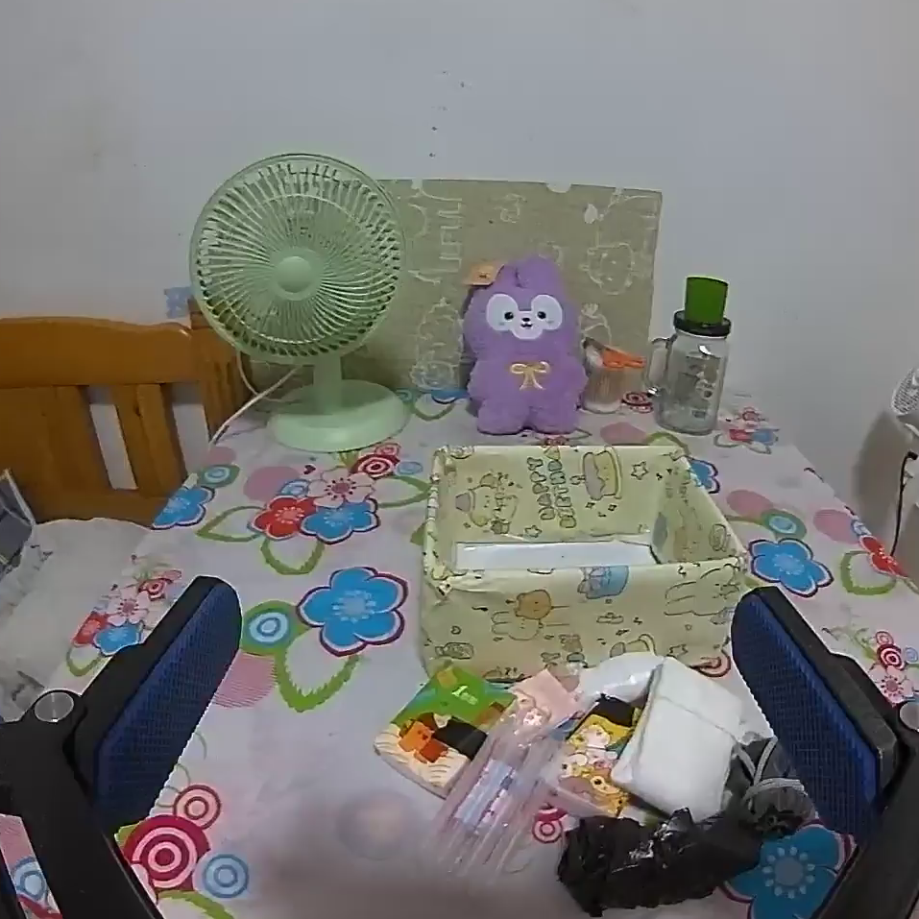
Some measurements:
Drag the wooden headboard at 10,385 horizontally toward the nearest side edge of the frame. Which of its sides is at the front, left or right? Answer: Left
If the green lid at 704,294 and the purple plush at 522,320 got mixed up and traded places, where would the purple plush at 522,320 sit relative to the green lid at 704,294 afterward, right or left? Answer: Right
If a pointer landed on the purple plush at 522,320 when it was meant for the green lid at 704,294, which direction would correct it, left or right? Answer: Right
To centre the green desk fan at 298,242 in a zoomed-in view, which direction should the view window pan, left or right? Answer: Left
